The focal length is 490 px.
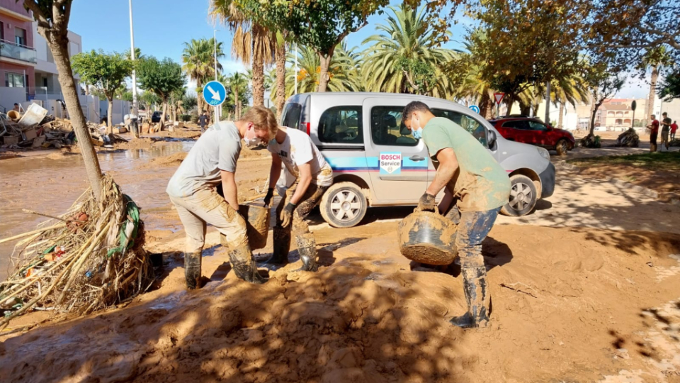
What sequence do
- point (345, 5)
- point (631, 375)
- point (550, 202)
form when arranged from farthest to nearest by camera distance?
1. point (345, 5)
2. point (550, 202)
3. point (631, 375)

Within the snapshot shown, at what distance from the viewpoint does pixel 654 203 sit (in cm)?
940

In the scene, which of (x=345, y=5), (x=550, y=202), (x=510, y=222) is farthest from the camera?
(x=345, y=5)

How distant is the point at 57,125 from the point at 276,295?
23814 mm

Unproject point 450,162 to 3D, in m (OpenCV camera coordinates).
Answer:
(0.91, -0.24, 4.02)

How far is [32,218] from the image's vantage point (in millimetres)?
8305

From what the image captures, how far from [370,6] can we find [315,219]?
5403mm

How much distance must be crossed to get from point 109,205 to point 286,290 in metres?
1.76

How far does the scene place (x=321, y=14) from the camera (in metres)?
12.4

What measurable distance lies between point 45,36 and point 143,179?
940 centimetres

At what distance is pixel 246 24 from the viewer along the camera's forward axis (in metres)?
26.0

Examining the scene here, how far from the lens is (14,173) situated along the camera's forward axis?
1427cm

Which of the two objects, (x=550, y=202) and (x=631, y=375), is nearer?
(x=631, y=375)

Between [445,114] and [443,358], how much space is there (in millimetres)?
5086

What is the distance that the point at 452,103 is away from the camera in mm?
7820

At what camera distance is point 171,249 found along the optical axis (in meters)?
6.34

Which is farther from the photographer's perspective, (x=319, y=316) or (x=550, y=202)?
(x=550, y=202)

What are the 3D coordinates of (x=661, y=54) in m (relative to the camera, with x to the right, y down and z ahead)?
(9.46, -4.03, 14.41)

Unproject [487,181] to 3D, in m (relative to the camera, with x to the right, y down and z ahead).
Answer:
(1.21, -0.08, 4.02)

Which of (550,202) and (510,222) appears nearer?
(510,222)

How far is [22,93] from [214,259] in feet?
114

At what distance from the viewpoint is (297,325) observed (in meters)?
3.58

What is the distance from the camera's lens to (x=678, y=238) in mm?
6418
